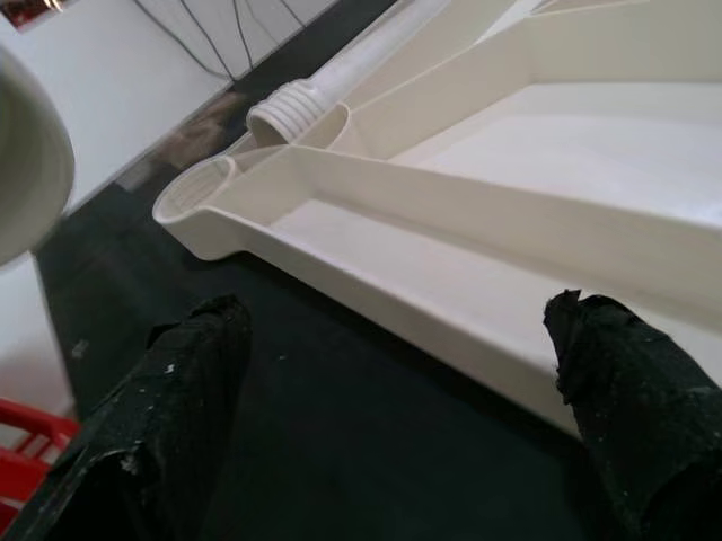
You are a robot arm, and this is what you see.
Which is the more faraway one, the surface at x=183, y=441 or the surface at x=556, y=70?
The surface at x=556, y=70
In three-dimensional space, how far apart are the surface at x=635, y=88 and the surface at x=150, y=258 (m)?
0.305 meters
closer to camera: the surface at x=371, y=336 or the surface at x=635, y=88?
The surface at x=371, y=336
The surface at x=150, y=258 vs the surface at x=216, y=377: is the first one nearer the camera? Write 1 for yes and 0 for no.
0
What distance is the surface at x=344, y=126 from the camera at (m)?
0.251 meters
